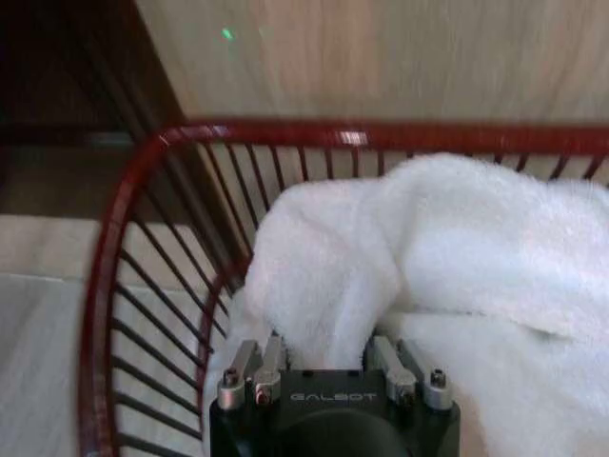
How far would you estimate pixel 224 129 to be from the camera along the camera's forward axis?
0.235m

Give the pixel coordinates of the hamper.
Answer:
[125,219]
